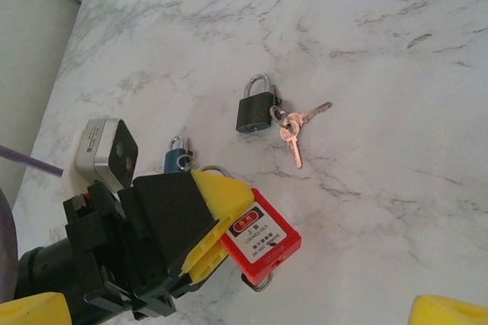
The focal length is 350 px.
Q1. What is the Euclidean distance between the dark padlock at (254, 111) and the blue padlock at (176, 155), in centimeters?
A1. about 9.8 centimeters

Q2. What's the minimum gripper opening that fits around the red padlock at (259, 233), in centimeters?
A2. about 3.9 centimeters

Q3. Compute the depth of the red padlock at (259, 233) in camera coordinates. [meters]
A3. about 0.205 meters

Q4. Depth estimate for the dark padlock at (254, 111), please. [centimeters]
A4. about 27.8 centimeters

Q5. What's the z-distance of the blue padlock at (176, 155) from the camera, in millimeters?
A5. about 334 millimeters

